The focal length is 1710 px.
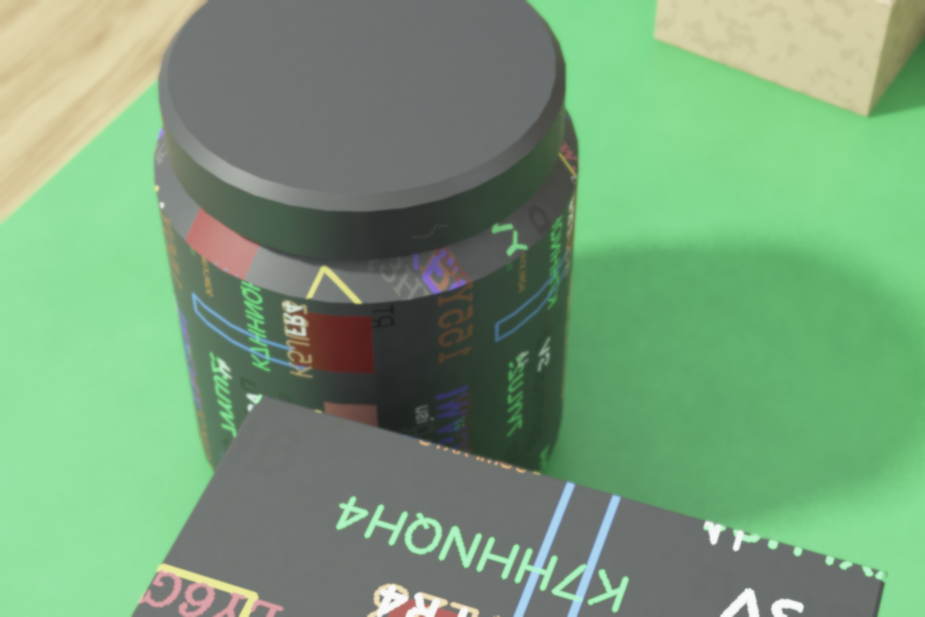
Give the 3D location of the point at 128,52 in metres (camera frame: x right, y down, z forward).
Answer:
(-0.336, -0.258, 1.721)

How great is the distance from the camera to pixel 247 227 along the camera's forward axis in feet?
0.925

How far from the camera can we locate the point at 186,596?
257 millimetres

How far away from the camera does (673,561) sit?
10.29 inches

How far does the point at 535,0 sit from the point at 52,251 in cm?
15.1

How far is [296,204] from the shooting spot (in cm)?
27.3

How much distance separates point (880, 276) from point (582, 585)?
0.541 feet

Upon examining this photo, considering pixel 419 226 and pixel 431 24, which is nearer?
pixel 419 226

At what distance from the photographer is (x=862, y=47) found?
1.377ft

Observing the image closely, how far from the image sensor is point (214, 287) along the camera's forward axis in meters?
0.294

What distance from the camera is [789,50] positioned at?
0.433m

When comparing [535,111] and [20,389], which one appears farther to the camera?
[20,389]

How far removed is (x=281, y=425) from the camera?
0.280 m

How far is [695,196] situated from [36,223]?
0.158 metres

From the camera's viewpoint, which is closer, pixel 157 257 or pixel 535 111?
pixel 535 111

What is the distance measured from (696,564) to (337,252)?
3.00 inches

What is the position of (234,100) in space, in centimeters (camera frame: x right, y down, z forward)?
(-3.8, -3.5, 28.8)
